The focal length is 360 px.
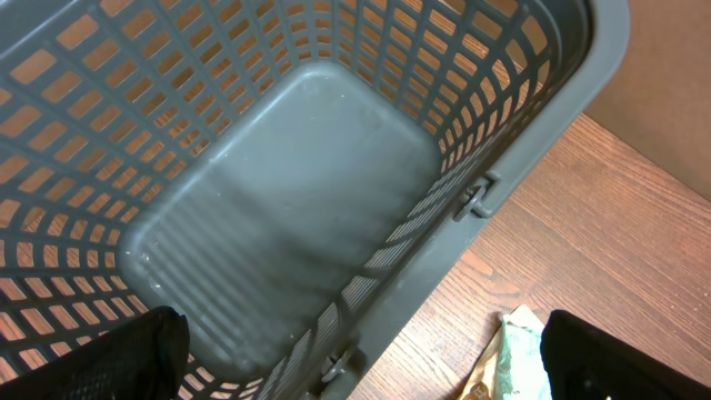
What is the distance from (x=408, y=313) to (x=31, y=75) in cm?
27.2

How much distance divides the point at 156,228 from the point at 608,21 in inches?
17.98

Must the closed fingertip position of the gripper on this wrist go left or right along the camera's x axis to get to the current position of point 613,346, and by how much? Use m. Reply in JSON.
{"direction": "right", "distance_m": 0.052}

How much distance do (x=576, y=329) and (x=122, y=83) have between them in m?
0.332

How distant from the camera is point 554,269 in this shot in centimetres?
44.2

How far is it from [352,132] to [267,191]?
0.130 meters

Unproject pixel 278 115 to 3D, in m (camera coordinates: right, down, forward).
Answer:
(-0.102, -0.110, 0.463)

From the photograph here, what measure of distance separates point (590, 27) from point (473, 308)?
1.085 ft

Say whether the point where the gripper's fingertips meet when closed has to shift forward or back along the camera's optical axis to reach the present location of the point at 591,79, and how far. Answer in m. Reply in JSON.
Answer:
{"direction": "forward", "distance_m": 0.068}

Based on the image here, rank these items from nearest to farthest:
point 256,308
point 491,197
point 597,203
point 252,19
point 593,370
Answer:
point 593,370 → point 491,197 → point 252,19 → point 256,308 → point 597,203

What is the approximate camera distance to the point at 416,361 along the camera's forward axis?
0.413 m

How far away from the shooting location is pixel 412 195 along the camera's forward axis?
44.1 centimetres

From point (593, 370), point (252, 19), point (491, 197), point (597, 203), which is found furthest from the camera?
point (597, 203)

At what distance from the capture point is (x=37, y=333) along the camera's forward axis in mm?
239

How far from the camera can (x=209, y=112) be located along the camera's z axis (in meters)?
0.393

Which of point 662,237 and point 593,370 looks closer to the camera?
point 593,370

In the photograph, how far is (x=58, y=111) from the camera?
0.822 feet

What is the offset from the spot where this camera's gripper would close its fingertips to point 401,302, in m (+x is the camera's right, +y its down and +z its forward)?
(0.018, 0.006, 0.046)

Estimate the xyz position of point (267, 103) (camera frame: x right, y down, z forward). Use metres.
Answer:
(-0.116, -0.124, 0.461)

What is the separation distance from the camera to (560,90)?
0.163 meters

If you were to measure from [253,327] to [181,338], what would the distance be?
0.327m

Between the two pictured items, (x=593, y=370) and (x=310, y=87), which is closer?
(x=593, y=370)

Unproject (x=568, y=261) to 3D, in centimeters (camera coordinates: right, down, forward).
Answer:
(26.1, 7.5, 44.4)

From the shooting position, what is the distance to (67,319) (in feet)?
0.957

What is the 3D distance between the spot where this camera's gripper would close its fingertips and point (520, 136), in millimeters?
113

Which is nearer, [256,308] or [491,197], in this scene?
[491,197]

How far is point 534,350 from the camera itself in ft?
1.343
